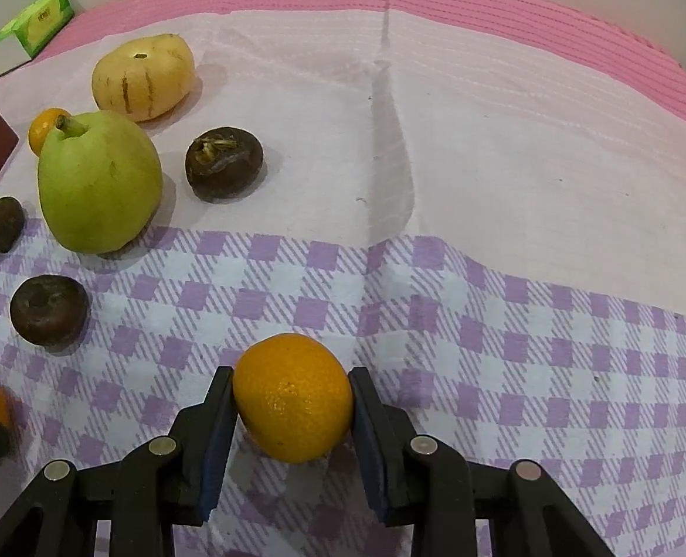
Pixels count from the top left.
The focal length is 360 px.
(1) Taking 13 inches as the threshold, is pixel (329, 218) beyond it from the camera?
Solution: No
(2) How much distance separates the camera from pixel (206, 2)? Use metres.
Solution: 0.276 metres
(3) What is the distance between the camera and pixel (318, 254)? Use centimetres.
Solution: 15.3 centimetres
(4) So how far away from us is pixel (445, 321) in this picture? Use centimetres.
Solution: 12.6 centimetres
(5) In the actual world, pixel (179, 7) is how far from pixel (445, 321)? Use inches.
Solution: 15.7 inches
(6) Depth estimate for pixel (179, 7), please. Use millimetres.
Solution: 276 millimetres
